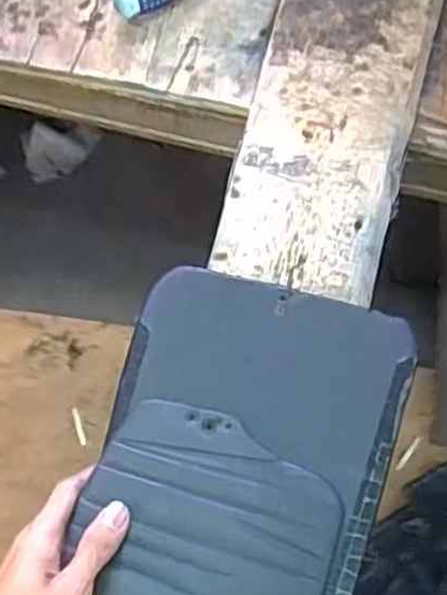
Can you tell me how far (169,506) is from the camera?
0.506 meters

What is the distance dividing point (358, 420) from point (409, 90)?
0.274 m

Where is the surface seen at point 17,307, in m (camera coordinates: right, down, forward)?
(-0.397, 0.022, 1.532)

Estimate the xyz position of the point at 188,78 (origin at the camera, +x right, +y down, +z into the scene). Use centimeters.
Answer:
(-2.8, -18.0, 67.3)

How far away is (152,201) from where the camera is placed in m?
1.511

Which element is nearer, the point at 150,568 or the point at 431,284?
the point at 150,568

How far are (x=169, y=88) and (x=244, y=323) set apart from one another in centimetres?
22.7

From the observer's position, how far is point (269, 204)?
608mm

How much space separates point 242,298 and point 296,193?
98 millimetres

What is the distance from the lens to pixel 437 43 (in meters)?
0.671

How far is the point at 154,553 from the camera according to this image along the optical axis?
0.493 metres

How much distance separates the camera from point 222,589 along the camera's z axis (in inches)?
18.85

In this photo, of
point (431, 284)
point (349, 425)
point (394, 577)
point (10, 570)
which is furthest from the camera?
point (431, 284)

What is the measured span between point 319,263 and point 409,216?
0.913 m

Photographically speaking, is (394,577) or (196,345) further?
(394,577)

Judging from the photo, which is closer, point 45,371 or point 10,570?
point 10,570

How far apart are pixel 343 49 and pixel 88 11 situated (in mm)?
224

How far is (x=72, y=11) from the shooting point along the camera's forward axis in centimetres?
71.0

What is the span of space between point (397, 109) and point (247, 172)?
12.8 cm

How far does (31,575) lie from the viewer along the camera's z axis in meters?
0.455

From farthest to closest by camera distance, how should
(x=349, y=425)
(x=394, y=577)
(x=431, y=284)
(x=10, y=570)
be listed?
1. (x=431, y=284)
2. (x=394, y=577)
3. (x=349, y=425)
4. (x=10, y=570)

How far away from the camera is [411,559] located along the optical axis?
48.84 inches

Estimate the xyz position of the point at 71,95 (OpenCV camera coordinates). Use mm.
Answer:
(-136, -181, 733)
